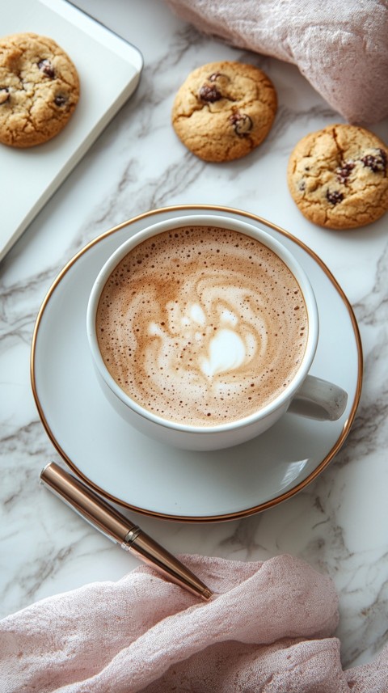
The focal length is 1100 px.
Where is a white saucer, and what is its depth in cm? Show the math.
Location: (167, 465)
Endpoints: (31, 375), (347, 431)
Size in pixels = √((347 - 31)² + (431 - 375)²) = 321 px
Physical size ≈ 16.0 cm
Distance from the camera = focal length × physical size / size in pixels = 1100 × 16.0 / 321 = 54.8 cm
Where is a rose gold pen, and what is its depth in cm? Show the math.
Location: (120, 528)
Endpoints: (42, 470), (208, 597)
Size in pixels = √((208 - 42)² + (597 - 470)²) = 209 px
Physical size ≈ 10.6 cm
Distance from the camera = focal length × physical size / size in pixels = 1100 × 10.6 / 209 = 55.8 cm
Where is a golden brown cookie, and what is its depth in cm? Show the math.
Location: (224, 110)
Endpoints: (180, 139), (270, 80)
Size in pixels = √((270 - 180)² + (139 - 80)²) = 108 px
Physical size ≈ 5.9 cm
Distance from the camera = focal length × physical size / size in pixels = 1100 × 5.9 / 108 = 60.1 cm
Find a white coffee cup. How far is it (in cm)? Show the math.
Location: (234, 430)
Endpoints: (96, 280), (331, 420)
Size in pixels = √((331 - 96)² + (420 - 280)²) = 274 px
Physical size ≈ 12.8 cm
Distance from the camera = focal length × physical size / size in pixels = 1100 × 12.8 / 274 = 51.4 cm
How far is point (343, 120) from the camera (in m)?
0.613
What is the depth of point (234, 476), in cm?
54.9
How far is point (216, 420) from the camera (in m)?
0.513
